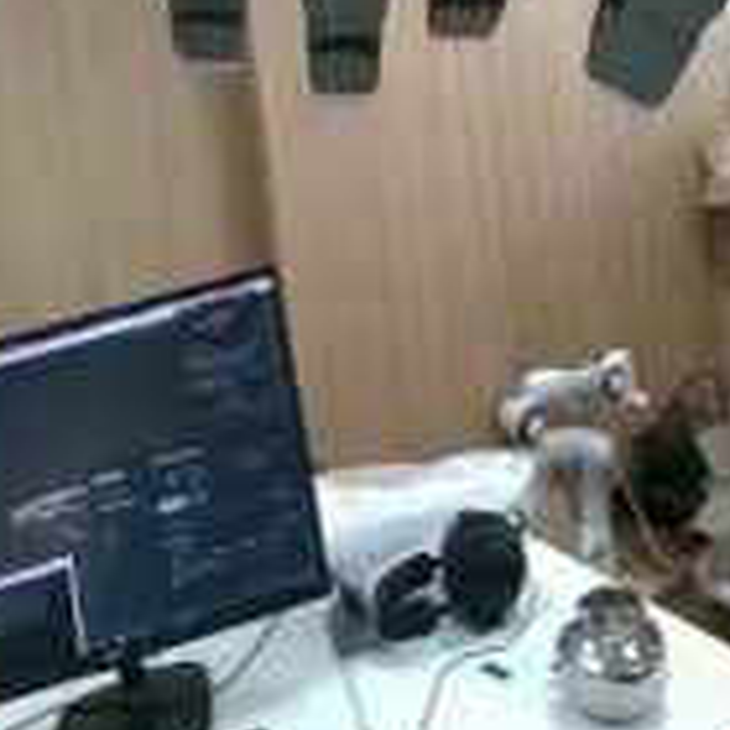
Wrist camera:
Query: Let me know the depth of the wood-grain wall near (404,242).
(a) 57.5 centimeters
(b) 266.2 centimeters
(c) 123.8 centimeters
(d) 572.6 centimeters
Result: (b) 266.2 centimeters
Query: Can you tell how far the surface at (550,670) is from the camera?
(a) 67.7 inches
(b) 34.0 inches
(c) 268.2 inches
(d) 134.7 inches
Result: (b) 34.0 inches
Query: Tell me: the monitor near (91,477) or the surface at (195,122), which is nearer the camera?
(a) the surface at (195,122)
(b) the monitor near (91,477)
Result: (b) the monitor near (91,477)
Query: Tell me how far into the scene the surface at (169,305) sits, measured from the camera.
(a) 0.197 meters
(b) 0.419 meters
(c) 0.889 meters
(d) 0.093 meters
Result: (c) 0.889 meters
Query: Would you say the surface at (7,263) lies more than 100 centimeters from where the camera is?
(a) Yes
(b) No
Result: (a) Yes
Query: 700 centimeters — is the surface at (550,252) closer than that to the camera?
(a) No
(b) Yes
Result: (b) Yes
